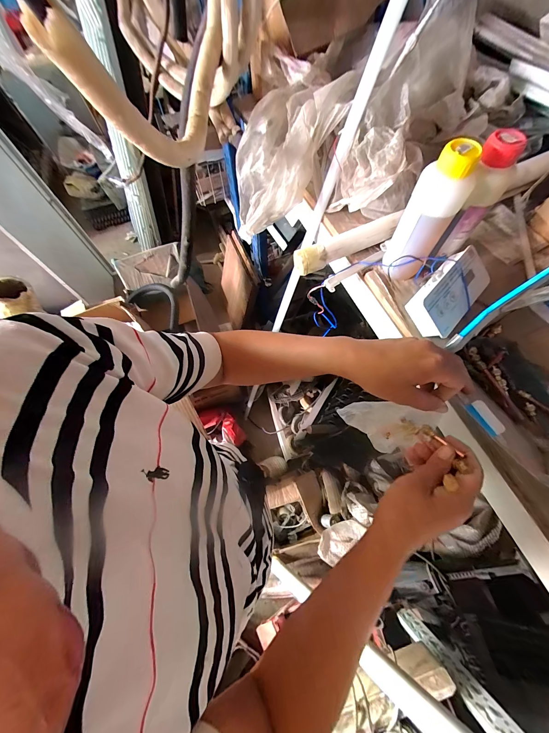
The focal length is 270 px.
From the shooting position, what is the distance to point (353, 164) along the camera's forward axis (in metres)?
0.471

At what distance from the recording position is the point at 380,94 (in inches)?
15.97

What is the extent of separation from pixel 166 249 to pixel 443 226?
930 mm

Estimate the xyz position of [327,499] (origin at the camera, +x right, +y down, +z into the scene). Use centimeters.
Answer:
(22.4, 55.7, 112.6)

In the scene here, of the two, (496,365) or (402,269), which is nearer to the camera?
(496,365)

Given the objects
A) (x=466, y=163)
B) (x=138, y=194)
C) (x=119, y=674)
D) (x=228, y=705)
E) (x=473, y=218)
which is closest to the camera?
(x=119, y=674)

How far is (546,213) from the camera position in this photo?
1.580 ft

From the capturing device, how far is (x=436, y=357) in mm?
274

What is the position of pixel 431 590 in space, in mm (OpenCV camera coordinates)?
(492, 700, 836)

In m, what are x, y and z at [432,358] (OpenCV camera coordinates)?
(0.162, -0.008, 0.274)

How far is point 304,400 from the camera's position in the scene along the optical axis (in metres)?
1.244

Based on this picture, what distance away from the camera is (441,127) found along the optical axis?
469 mm

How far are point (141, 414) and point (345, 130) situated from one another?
543 millimetres

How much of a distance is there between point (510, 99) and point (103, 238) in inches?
93.68

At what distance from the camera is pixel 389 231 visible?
1.588 ft

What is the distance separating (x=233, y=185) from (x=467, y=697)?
1.713 meters

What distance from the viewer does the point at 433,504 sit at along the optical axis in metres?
0.264

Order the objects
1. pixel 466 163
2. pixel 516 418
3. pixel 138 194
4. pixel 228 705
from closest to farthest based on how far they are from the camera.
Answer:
pixel 228 705 → pixel 466 163 → pixel 516 418 → pixel 138 194

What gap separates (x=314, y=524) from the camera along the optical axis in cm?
111.1

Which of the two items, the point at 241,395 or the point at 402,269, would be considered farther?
the point at 241,395

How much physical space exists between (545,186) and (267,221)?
0.508 m

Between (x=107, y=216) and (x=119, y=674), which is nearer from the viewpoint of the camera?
(x=119, y=674)

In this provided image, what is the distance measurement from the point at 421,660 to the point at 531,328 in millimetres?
782
